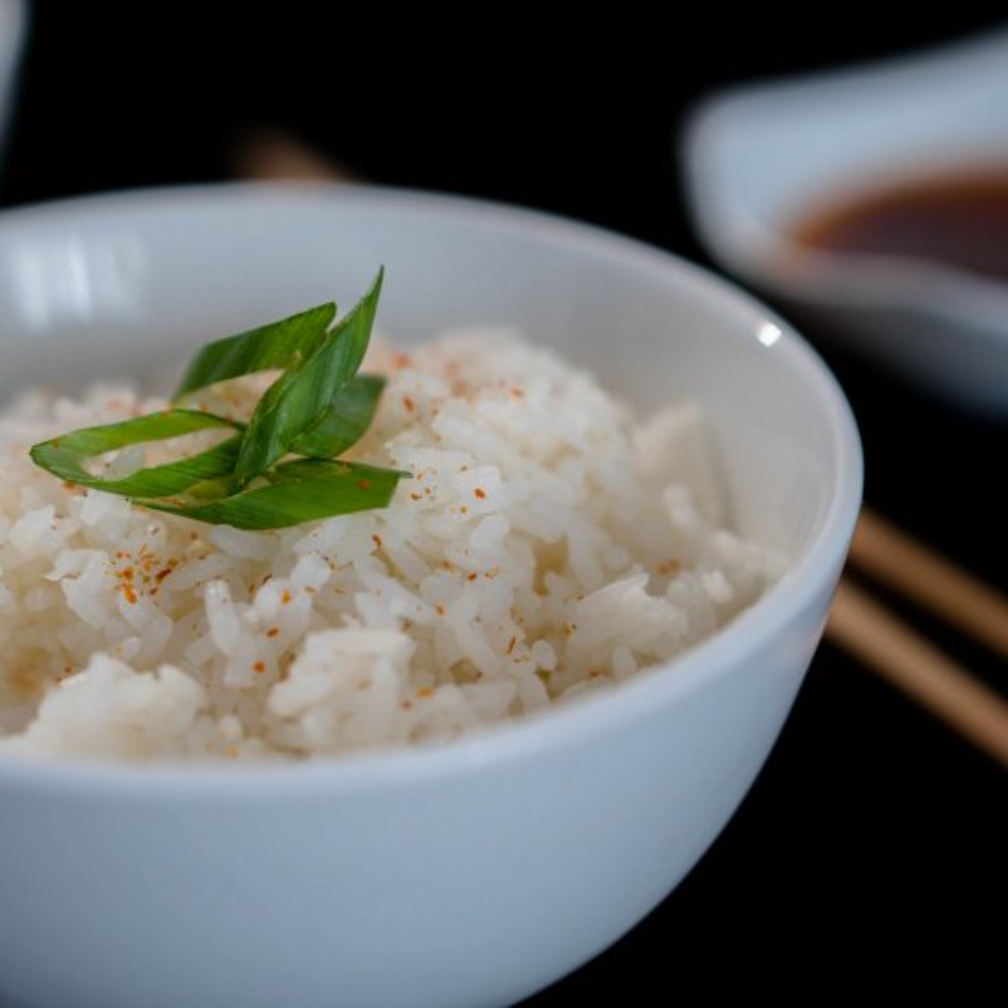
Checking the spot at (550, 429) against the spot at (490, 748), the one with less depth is the spot at (490, 748).
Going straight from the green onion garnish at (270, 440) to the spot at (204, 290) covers 7.5 cm.
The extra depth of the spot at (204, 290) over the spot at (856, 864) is 5.1 cm.
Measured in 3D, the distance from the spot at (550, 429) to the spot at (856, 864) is 6.5 cm.
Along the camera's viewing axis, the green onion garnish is 24.1 cm out.
